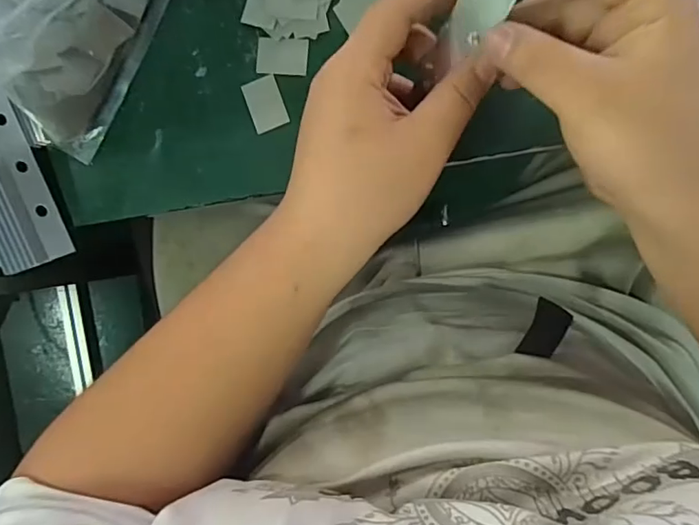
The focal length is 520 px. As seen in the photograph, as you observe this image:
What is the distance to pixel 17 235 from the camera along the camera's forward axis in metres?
0.333

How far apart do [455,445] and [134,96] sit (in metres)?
0.285

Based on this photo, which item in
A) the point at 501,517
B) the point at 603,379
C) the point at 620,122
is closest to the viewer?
the point at 501,517

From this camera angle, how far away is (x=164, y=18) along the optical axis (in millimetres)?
334

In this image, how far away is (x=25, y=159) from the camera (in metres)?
0.335

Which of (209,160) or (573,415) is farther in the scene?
(209,160)

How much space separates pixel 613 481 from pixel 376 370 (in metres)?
0.147

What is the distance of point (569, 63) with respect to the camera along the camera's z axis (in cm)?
22.5

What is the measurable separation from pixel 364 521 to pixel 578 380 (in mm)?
162

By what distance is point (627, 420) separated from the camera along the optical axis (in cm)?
26.4

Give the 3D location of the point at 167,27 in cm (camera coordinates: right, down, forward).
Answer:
(-11.7, -15.0, 33.4)

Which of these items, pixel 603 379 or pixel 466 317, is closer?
pixel 603 379

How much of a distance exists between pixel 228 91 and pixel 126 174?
8.7 centimetres

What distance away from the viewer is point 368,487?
0.249 m

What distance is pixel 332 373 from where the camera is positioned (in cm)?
34.9

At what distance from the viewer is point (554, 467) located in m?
0.239

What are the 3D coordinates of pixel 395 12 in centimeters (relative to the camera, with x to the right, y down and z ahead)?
(2.1, -11.3, 23.8)

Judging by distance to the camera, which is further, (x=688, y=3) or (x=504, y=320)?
(x=504, y=320)

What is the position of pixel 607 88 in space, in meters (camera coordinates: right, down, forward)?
(0.109, -0.074, 0.224)

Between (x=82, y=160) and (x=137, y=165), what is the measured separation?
3.7 centimetres

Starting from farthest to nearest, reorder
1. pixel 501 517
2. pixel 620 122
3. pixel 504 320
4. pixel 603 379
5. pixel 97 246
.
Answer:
pixel 97 246
pixel 504 320
pixel 603 379
pixel 620 122
pixel 501 517

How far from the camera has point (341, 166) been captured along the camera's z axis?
246 millimetres
